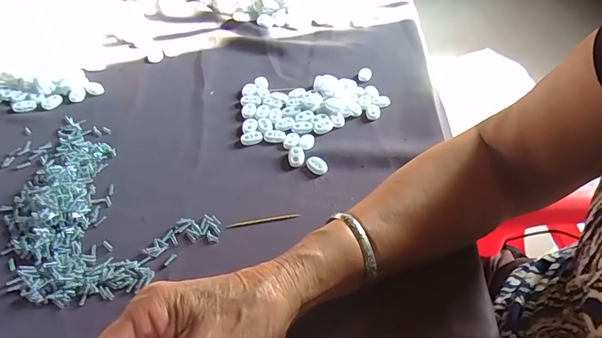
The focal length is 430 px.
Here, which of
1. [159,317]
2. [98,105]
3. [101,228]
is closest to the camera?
[159,317]

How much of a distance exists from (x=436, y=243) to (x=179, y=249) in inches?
8.19

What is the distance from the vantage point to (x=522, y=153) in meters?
0.306

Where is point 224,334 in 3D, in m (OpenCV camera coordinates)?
(-0.041, 0.090, 0.235)

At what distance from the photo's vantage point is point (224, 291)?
0.251 meters

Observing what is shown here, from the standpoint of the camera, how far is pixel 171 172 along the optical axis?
0.434 meters

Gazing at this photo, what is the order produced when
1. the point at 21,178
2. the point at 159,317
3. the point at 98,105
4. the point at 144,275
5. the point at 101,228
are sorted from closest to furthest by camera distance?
1. the point at 159,317
2. the point at 144,275
3. the point at 101,228
4. the point at 21,178
5. the point at 98,105

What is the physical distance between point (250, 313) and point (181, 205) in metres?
0.178

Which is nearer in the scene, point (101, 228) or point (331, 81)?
point (101, 228)

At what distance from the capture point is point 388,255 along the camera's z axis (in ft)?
0.999

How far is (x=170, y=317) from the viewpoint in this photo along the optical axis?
0.240 metres

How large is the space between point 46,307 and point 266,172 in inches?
8.10

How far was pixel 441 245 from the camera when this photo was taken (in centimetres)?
32.9

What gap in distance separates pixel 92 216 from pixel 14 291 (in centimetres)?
8.0

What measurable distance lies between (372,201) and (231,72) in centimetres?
30.2

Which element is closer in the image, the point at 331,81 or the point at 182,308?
the point at 182,308

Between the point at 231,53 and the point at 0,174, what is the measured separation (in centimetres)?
29.2

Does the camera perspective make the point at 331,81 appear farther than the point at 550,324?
Yes

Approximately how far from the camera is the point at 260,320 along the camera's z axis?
0.802ft

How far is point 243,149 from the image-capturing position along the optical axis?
1.490 ft

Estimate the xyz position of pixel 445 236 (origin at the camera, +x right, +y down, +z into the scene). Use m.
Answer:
(0.113, 0.052, 0.329)

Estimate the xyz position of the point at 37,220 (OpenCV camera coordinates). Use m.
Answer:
(-0.218, 0.044, 0.380)

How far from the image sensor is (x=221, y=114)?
498mm
